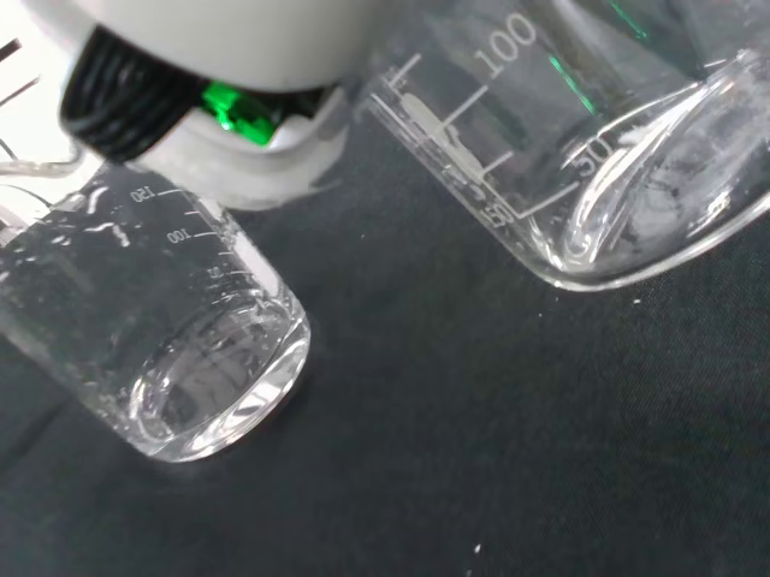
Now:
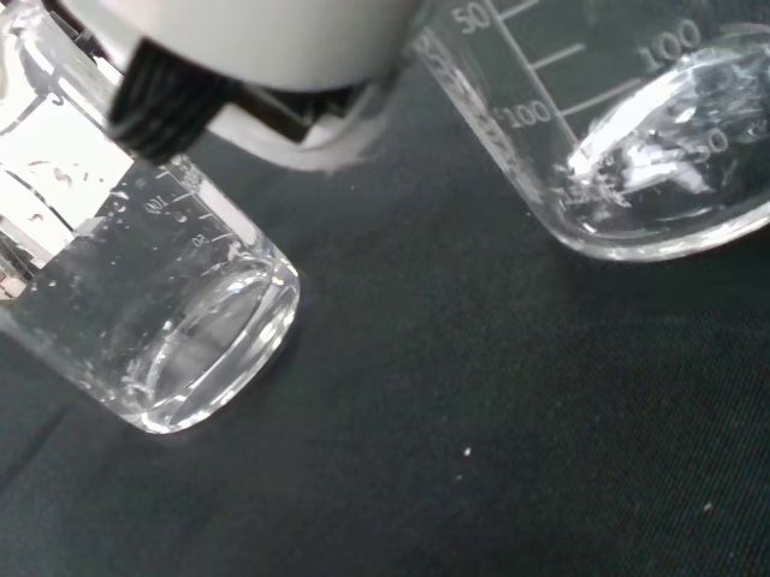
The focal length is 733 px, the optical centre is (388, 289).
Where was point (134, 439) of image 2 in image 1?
[134, 460]
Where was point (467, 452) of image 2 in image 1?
[477, 549]
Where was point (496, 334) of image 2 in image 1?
[506, 432]
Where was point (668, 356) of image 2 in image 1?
[667, 493]
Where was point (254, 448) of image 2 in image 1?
[263, 499]
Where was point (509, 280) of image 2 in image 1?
[520, 377]
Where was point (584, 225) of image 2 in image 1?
moved
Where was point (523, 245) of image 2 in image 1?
[535, 342]
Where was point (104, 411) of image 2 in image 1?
[100, 421]
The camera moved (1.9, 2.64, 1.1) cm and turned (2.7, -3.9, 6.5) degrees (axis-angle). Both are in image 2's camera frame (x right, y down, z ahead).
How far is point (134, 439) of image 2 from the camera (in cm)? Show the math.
In image 1: (134, 460)
Lens distortion: small
Corrected for the turn = (134, 460) rotated by (-2.7, 3.9, -6.5) degrees = (208, 518)
Disparity in y = 518 - 439 = 79 px
Pixels from centre = 518 - 289 = 229 px
Depth = (focal length · move down - pixels from centre · move ahead) / disparity = (733 · 2.64 - 229 · 1.1) / 79 = (1935.12 - 251.9) / 79 = 1683.22 / 79 = 21.3 cm
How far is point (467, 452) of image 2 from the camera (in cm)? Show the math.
In image 1: (477, 549)
Lens distortion: small
Corrected for the turn = (477, 549) rotated by (-2.7, 3.9, -6.5) degrees = (562, 577)
Disparity in y = 577 - 452 = 125 px
Pixels from centre = 577 - 289 = 288 px
Depth = (focal length · move down - pixels from centre · move ahead) / disparity = (733 · 2.64 - 288 · 1.1) / 125 = (1935.12 - 316.8) / 125 = 1618.32 / 125 = 12.9 cm
